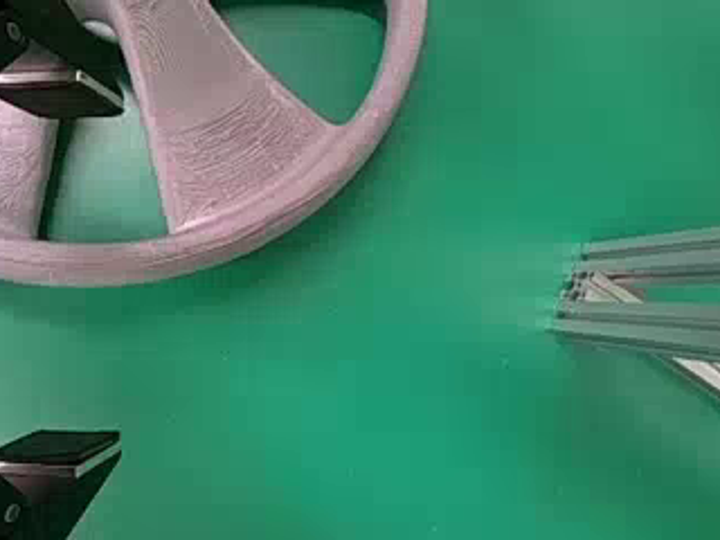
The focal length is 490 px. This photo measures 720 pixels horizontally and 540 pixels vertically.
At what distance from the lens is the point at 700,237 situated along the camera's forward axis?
0.769ft

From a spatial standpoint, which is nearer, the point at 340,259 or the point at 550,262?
the point at 340,259

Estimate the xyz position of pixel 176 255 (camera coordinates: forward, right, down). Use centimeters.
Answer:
(19.0, -7.2, -0.6)

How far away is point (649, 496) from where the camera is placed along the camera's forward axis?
1.046ft

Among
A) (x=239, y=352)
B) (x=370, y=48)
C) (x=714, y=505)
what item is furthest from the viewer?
(x=714, y=505)

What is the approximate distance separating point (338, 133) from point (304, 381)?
0.407ft

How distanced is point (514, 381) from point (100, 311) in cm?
22.7

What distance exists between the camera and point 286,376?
0.246m

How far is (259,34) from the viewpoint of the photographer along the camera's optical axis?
0.798 feet

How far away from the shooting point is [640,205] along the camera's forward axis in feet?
1.069

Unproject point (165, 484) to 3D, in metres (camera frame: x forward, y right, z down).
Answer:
(0.225, -0.092, 0.102)

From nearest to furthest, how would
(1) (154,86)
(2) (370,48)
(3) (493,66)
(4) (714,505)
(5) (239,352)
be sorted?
(1) (154,86)
(5) (239,352)
(2) (370,48)
(3) (493,66)
(4) (714,505)

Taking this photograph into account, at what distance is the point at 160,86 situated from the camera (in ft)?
0.687

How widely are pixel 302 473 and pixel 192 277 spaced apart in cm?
11.4

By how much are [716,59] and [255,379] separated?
0.394 meters

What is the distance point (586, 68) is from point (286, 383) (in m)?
0.273

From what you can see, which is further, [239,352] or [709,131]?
[709,131]

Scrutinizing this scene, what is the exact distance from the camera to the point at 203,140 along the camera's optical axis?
0.218m

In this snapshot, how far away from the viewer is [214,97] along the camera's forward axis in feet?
0.718

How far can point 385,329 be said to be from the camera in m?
0.265

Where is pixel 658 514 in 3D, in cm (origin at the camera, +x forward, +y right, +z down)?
(32.0, 19.7, 16.2)

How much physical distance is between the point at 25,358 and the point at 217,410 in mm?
87
